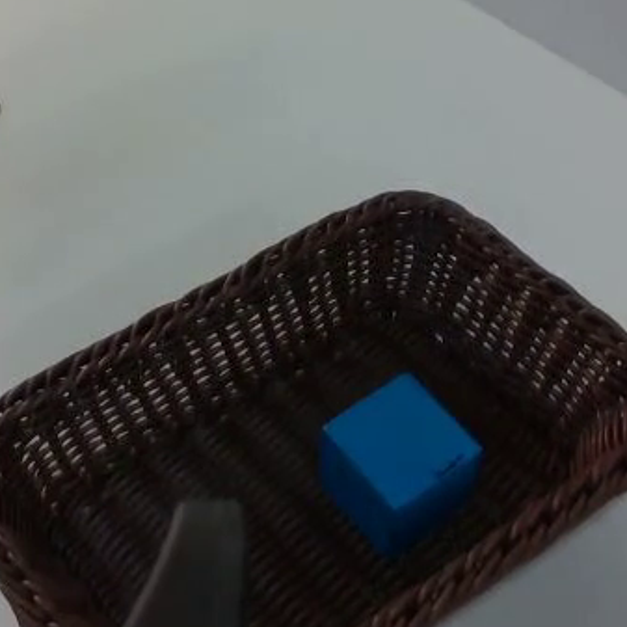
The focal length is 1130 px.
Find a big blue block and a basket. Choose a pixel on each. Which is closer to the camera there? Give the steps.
Big blue block: at (400, 466), depth ≈ 48.7 cm
Basket: at (207, 400), depth ≈ 57.5 cm
Compare the depths: 48.7 < 57.5
Answer: big blue block
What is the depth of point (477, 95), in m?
0.753
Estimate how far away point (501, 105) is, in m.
0.746
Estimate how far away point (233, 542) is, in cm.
10.4
